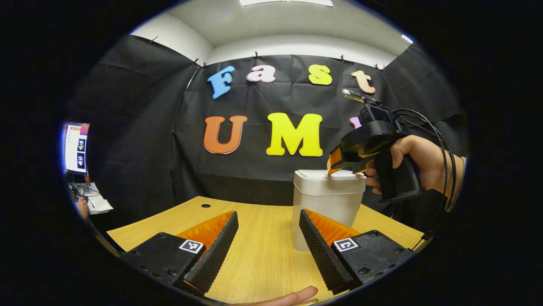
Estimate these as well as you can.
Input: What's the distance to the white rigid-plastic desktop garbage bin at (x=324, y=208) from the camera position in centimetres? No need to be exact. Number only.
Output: 28
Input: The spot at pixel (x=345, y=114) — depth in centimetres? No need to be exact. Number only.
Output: 73
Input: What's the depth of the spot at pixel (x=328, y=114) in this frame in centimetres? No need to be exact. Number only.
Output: 76
